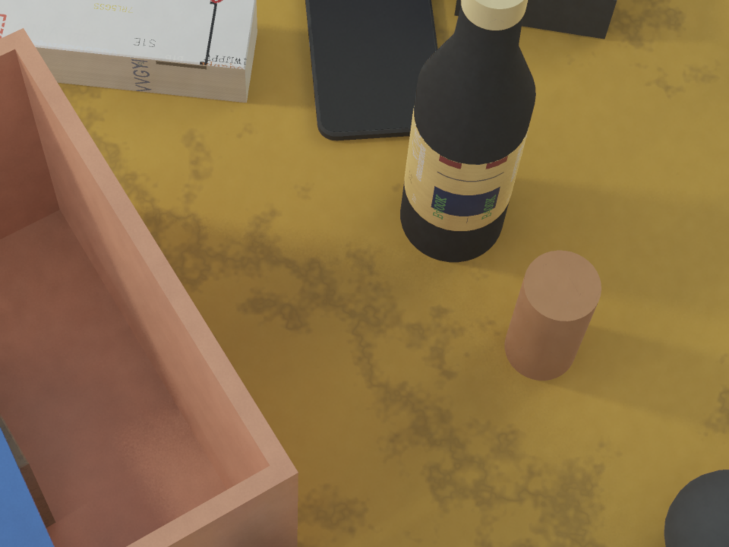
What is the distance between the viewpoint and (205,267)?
36.23 inches

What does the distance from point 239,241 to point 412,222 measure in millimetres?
100

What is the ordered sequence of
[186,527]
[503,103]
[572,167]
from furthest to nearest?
[572,167] → [503,103] → [186,527]

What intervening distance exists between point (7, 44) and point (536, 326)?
300 millimetres

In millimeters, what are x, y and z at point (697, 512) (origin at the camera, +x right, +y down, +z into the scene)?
(166, 119, 810)

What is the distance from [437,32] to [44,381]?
0.320 meters

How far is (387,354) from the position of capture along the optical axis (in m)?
0.902

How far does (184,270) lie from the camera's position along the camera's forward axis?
0.919 meters

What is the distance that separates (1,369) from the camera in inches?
34.88

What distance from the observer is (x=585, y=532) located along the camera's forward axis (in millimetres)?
864

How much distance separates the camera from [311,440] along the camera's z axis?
87.9 centimetres

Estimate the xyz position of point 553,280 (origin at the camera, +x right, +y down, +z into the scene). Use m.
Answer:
(0.097, 0.004, 0.834)

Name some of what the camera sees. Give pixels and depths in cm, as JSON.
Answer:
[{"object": "bottle", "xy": [468, 134], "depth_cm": 80.0}]

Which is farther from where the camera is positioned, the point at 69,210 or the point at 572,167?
the point at 572,167

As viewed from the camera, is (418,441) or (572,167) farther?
(572,167)

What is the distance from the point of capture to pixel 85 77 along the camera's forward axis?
95.9 centimetres

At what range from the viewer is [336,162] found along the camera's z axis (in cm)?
95.2

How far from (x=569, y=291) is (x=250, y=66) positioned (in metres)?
0.257
